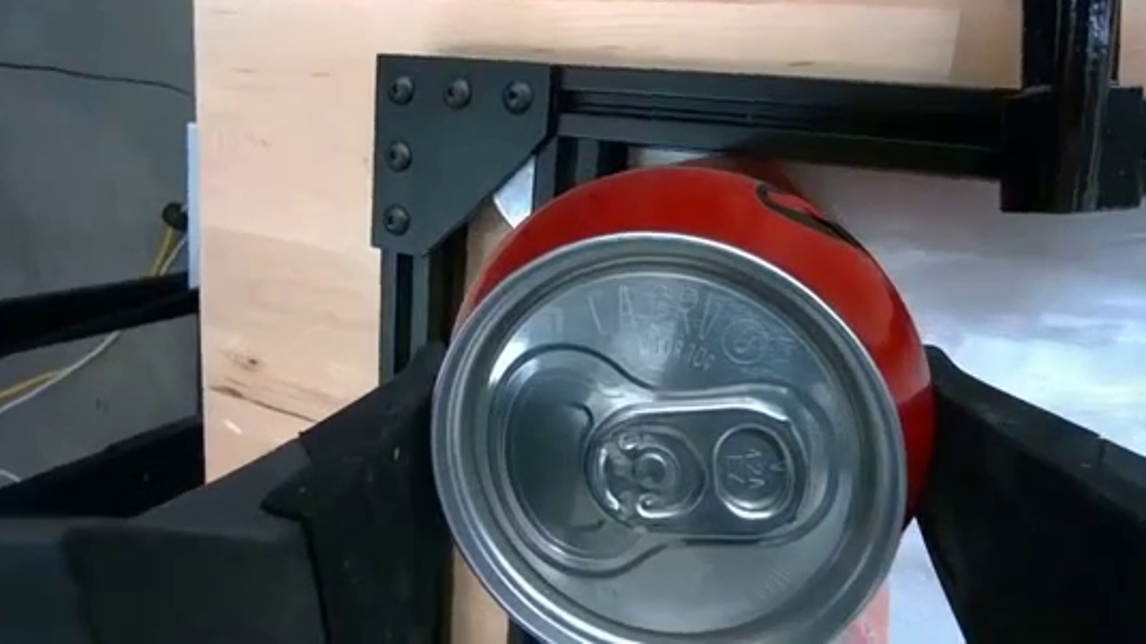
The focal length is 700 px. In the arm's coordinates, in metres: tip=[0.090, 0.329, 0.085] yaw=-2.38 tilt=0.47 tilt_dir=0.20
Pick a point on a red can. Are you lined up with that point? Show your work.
Red can: at (683, 433)
Spot straight below the gripper: (687, 385)
Offset right in the picture ~ 0.008 m
Offset up in the picture ~ 0.002 m
Picture right, in the arm's axes = (cos(yaw), sin(yaw)) = (cos(-2.38), sin(-2.38)) = (-0.724, -0.690)
Picture up, in the arm's axes = (-sin(yaw), cos(yaw)) = (0.690, -0.724)
Move = offset right * picture right + offset up * picture up = 0.008 * (-0.724, -0.690) + 0.002 * (0.690, -0.724) = (-0.004, -0.007) m
Goal = tip + move = (0.090, 0.329) + (-0.004, -0.007) = (0.086, 0.322) m
Distance to move = sqrt((-0.004)**2 + (-0.007)**2) = 0.008 m
Lined up (within 0.02 m)? 0.008 < 0.02, so yes
